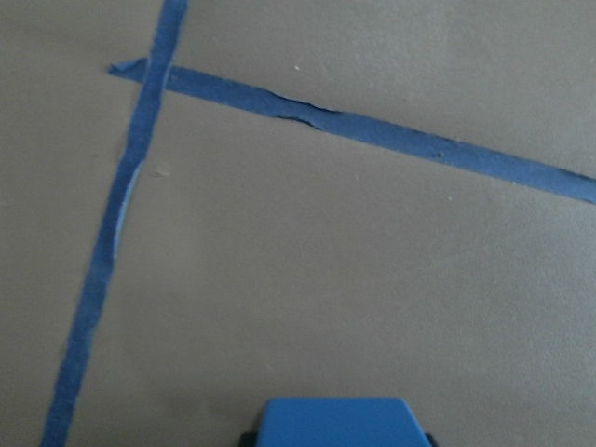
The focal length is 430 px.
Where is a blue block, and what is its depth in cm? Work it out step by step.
Position in the image: (294, 421)
Opposite edges: (262, 422), (416, 422)
Size in pixels = 416 − 262 = 154 px
Actual size ≈ 4.8 cm
Depth = focal length × actual size / size in pixels = 430 × 4.8 / 154 = 13.4 cm
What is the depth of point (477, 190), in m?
0.168
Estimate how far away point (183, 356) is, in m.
0.164
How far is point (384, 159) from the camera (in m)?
0.167
